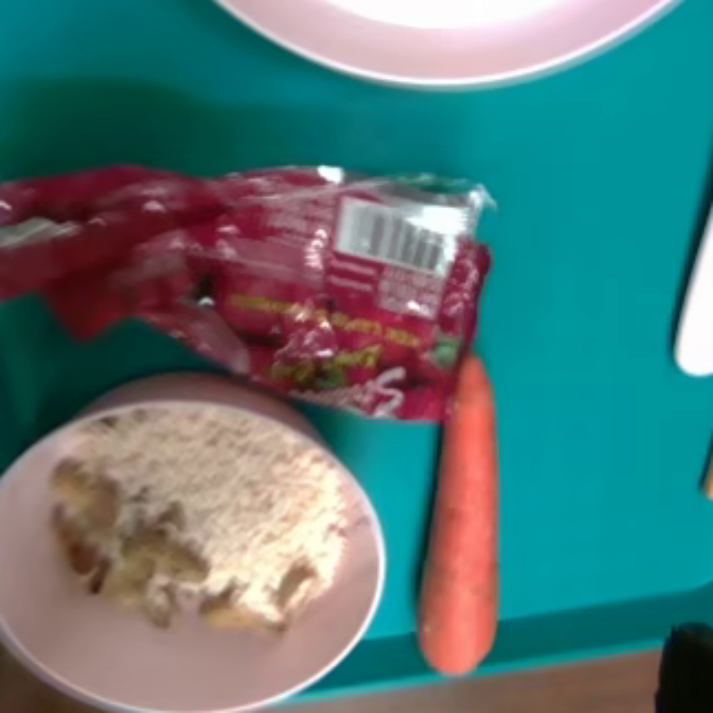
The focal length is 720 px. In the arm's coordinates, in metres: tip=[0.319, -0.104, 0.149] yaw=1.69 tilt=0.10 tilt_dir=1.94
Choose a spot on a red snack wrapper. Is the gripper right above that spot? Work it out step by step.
Red snack wrapper: pixel (305, 268)
Where the gripper would land: (277, 324)
Error right in the image ≈ 0.008 m
Error up in the image ≈ 0.017 m
Image right, in the arm's axes = (cos(yaw), sin(yaw)) = (cos(1.69), sin(1.69)) = (-0.119, 0.993)
Image up, in the arm's axes = (-sin(yaw), cos(yaw)) = (-0.993, -0.119)
Move = error right × image right + error up × image up = 0.008 × (-0.119, 0.993) + 0.017 × (-0.993, -0.119) = (-0.018, 0.006) m
Goal = tip + move = (0.319, -0.104) + (-0.018, 0.006) = (0.301, -0.098) m
Distance to move = √((-0.018)² + 0.006²) = 0.019 m
Lined up (within 0.02 m)? 0.019 < 0.02, so yes
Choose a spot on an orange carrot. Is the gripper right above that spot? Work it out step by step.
Orange carrot: pixel (462, 557)
Where the gripper would land: (277, 324)
Error right in the image ≈ 0.064 m
Error up in the image ≈ -0.086 m
Image right, in the arm's axes = (cos(yaw), sin(yaw)) = (cos(1.69), sin(1.69)) = (-0.119, 0.993)
Image up, in the arm's axes = (-sin(yaw), cos(yaw)) = (-0.993, -0.119)
Move = error right × image right + error up × image up = 0.064 × (-0.119, 0.993) + (-0.086) × (-0.993, -0.119) = (0.078, 0.074) m
Goal = tip + move = (0.319, -0.104) + (0.078, 0.074) = (0.397, -0.030) m
Distance to move = √(0.078² + 0.074²) = 0.108 m
Lined up (within 0.02 m)? 0.108 ≥ 0.02, so no
